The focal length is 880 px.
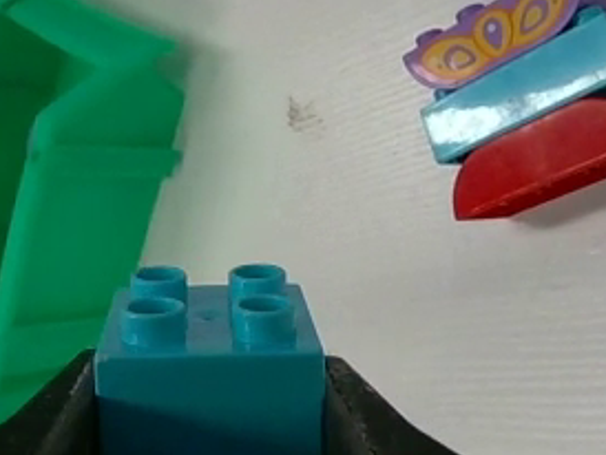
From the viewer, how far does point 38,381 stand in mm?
406

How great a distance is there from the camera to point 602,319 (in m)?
0.279

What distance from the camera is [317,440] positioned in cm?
11.9

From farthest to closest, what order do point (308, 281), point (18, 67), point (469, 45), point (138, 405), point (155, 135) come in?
point (18, 67) > point (155, 135) > point (308, 281) > point (469, 45) > point (138, 405)

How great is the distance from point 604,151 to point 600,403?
8.3cm

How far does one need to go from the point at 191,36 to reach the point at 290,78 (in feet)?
0.215

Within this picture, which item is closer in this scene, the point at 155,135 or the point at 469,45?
the point at 469,45

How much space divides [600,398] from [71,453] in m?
0.216

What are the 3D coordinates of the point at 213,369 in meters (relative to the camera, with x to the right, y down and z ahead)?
(-0.012, 0.019, 0.116)

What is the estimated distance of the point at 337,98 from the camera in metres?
0.346

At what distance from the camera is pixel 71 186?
369 mm

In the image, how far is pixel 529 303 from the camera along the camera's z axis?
0.969 ft

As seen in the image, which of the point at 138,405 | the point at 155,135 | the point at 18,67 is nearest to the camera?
the point at 138,405

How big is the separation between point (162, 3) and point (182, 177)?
84 millimetres

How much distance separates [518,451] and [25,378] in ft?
0.739

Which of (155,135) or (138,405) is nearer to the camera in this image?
(138,405)

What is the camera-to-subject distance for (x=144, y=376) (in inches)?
4.55

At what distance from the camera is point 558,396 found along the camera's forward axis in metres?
0.290

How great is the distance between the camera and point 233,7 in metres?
0.382

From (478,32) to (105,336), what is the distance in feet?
0.598

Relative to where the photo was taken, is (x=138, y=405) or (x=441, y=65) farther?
(x=441, y=65)

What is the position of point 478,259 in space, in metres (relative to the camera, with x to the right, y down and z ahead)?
(0.059, 0.011, 0.307)

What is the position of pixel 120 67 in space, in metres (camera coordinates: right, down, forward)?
(-0.077, -0.067, 0.361)
